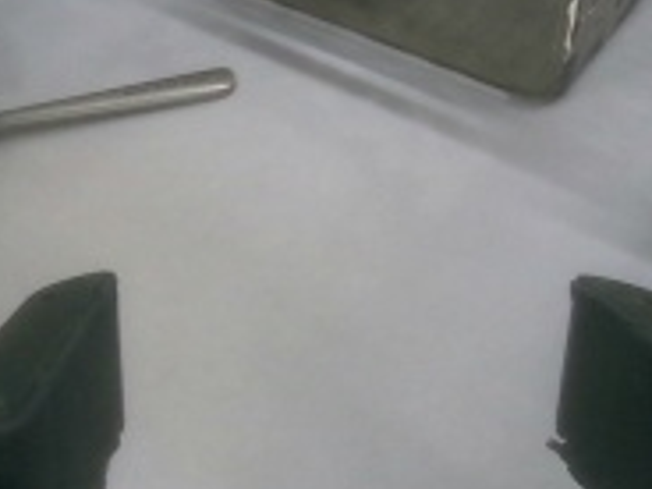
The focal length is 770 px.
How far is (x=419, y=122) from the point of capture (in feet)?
0.810

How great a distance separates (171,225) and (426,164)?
7.9 centimetres

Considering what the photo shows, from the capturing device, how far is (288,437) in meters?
0.186

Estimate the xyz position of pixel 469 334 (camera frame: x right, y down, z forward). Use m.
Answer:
(0.036, 0.023, 0.199)

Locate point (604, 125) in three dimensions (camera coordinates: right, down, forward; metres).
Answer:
(0.083, -0.035, 0.239)

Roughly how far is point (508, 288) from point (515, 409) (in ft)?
0.114

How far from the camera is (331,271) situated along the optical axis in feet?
0.705

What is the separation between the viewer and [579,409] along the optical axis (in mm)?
98

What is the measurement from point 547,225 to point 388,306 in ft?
0.167

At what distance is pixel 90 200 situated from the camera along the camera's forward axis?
239 mm

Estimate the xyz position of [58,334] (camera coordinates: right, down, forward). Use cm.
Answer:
(-2.9, 1.0, 8.1)

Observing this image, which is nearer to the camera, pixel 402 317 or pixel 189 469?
pixel 189 469

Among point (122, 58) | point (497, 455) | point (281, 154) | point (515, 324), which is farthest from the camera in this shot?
point (122, 58)

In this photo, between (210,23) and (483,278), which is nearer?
(483,278)

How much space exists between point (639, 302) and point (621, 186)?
0.141m

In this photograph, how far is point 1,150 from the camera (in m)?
0.258

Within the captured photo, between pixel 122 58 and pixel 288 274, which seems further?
pixel 122 58

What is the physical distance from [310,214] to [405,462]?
8.0cm

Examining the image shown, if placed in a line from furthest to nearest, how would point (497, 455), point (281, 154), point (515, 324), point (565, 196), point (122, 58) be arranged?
1. point (122, 58)
2. point (281, 154)
3. point (565, 196)
4. point (515, 324)
5. point (497, 455)

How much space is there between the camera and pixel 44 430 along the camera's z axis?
6.9 centimetres

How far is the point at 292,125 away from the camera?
0.252 metres

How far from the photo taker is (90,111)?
0.262 meters

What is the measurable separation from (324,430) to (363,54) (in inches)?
5.45
